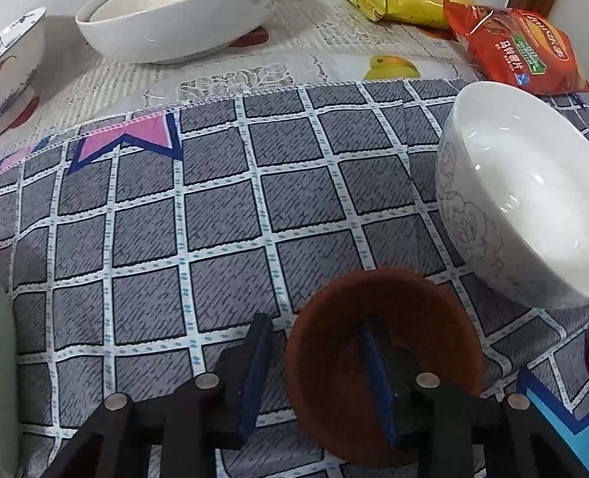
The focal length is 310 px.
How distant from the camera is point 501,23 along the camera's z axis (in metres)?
0.175

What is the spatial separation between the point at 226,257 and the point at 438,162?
0.105 meters

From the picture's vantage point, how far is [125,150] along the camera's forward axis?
167 millimetres

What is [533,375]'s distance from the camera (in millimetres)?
112

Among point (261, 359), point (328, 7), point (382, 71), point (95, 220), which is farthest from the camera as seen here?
point (328, 7)

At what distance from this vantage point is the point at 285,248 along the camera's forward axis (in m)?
0.143

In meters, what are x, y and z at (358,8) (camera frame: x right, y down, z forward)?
(0.066, -0.259, 0.271)

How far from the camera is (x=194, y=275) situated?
0.449 feet

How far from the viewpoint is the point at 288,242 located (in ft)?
0.473

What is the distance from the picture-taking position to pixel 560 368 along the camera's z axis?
111 mm

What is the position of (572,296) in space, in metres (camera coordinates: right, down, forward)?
(0.101, 0.021, 0.078)

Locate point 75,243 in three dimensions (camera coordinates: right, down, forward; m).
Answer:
(-0.122, 0.002, 0.141)

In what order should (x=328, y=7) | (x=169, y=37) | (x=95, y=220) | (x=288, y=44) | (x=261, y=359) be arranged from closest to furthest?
(x=261, y=359)
(x=95, y=220)
(x=169, y=37)
(x=288, y=44)
(x=328, y=7)

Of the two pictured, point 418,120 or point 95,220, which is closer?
point 95,220

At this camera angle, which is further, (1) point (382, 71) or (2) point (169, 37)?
(1) point (382, 71)

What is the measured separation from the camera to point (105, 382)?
0.356 ft

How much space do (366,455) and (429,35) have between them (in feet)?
1.173

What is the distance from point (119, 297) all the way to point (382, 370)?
0.120 meters

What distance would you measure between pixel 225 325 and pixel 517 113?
19.0cm

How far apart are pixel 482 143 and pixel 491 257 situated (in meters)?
0.074

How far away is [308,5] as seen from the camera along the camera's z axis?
275 millimetres

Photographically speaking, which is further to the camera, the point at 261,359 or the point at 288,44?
the point at 288,44

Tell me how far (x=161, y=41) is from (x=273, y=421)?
0.777ft
